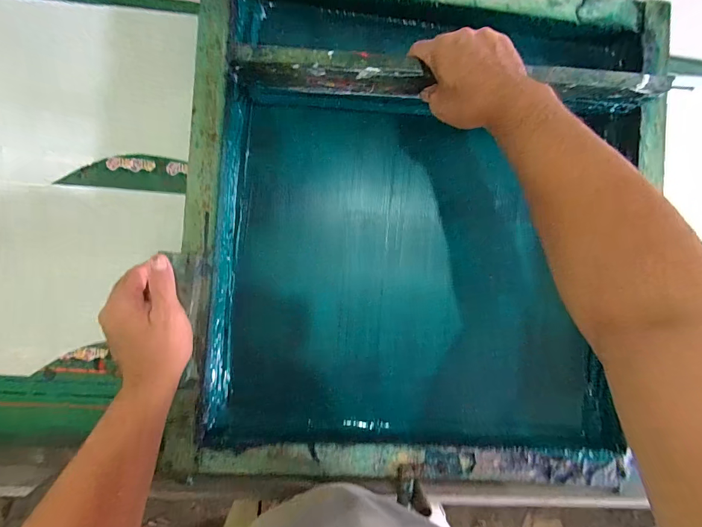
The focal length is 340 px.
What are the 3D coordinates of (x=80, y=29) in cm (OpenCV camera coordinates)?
(-36.6, -31.7, 46.5)

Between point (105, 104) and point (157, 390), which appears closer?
point (157, 390)

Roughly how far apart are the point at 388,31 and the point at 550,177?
326mm

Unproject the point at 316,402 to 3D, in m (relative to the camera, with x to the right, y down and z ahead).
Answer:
(-0.046, 0.180, 0.447)

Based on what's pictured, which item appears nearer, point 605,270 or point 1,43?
point 605,270

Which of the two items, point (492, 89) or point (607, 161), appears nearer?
point (607, 161)

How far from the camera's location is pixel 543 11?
474mm

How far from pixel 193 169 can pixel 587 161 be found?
41.4 centimetres

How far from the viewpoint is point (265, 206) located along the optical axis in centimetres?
47.7

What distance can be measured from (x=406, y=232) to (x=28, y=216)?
1.650 ft

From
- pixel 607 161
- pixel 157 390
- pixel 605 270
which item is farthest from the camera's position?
pixel 157 390

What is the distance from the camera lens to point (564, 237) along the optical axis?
0.28 m

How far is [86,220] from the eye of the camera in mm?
459

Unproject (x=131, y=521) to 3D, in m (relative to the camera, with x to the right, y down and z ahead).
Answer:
(-0.190, 0.224, 0.299)

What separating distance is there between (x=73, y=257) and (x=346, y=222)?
37.0 centimetres

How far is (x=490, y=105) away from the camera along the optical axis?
0.33 meters

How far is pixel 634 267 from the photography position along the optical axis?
0.796ft

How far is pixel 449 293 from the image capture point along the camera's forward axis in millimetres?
494

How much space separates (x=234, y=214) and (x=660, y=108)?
600 mm

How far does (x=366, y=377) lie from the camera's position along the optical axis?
1.525 ft

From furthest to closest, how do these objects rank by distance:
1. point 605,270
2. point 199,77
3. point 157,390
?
point 199,77
point 157,390
point 605,270

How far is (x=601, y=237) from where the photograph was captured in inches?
10.17

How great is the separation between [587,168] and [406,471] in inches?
15.52
